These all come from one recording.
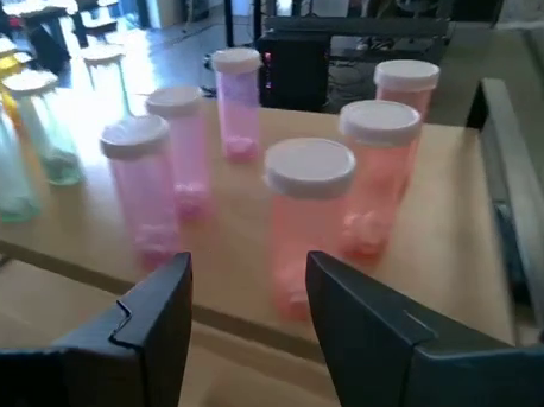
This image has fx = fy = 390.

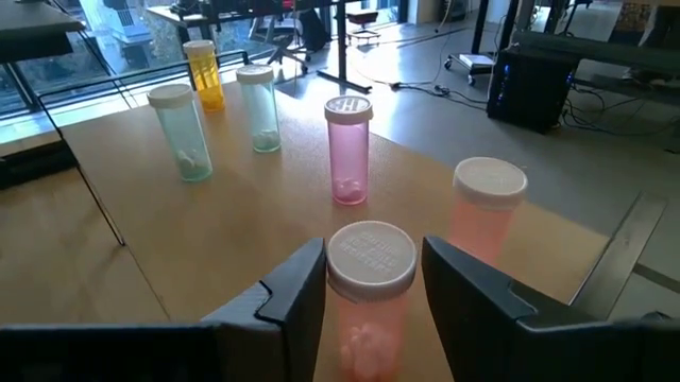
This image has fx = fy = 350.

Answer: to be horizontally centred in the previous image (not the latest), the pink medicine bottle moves right.
